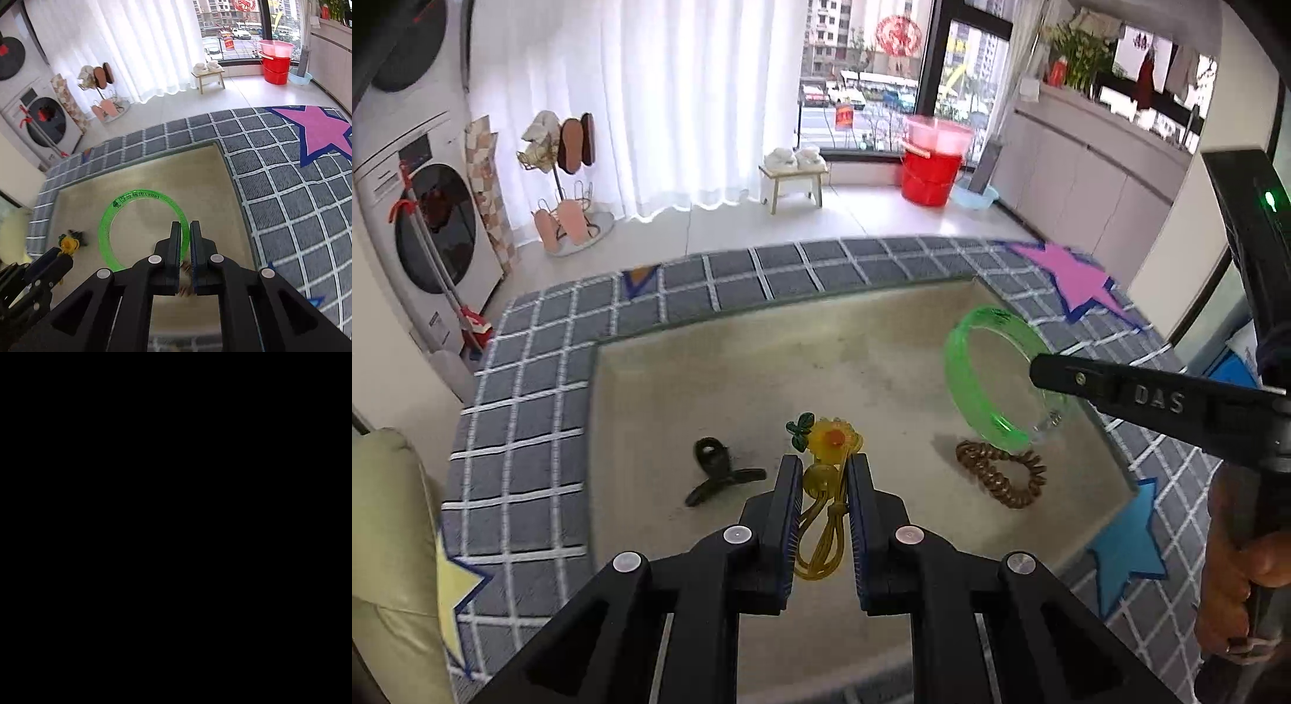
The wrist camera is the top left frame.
Which of the two, the spot at pixel (x=141, y=283) or the tray at (x=215, y=168), is further from the camera?
The tray at (x=215, y=168).
For this photo, is the spot at pixel (x=220, y=98) or the spot at pixel (x=64, y=176) closer to the camera?
The spot at pixel (x=64, y=176).
What depth does the camera see the spot at pixel (x=65, y=97) at in meters?
Approx. 1.28 m.
farther from camera: the spot at pixel (x=64, y=130) or the spot at pixel (x=157, y=88)?
The spot at pixel (x=157, y=88).
Find the real distance, not the image one, between the spot at pixel (x=64, y=130) and the tray at (x=215, y=168). [meters]
Approx. 1.69 m.
Work out how far the spot at pixel (x=157, y=88) is from the spot at pixel (x=220, y=98). [meters]
Approx. 0.68 m.
Give me the range from the camera to the spot at pixel (x=263, y=89). [meters]
Approx. 1.26 m.
The spot at pixel (x=141, y=283) and the spot at pixel (x=64, y=176): distance in meters?
Approx. 0.37 m.
